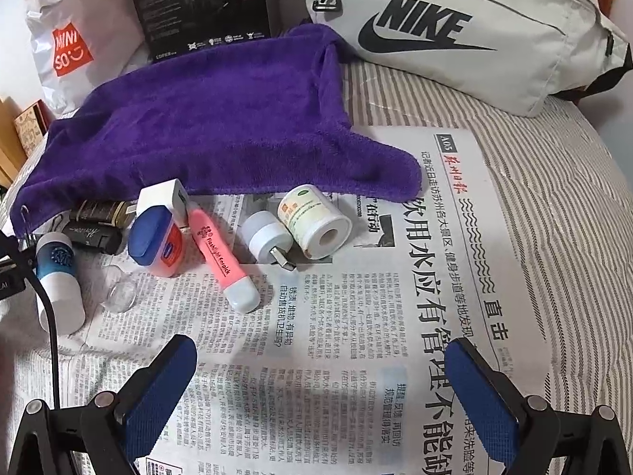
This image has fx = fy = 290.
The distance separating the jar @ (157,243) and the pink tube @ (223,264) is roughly 4.0 cm.
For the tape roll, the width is 2.6 cm.
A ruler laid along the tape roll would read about 4.1 cm.
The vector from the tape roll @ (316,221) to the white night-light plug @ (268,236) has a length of 2.5 cm.
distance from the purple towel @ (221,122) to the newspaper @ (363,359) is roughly 22.4 cm
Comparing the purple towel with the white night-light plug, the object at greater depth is the purple towel.
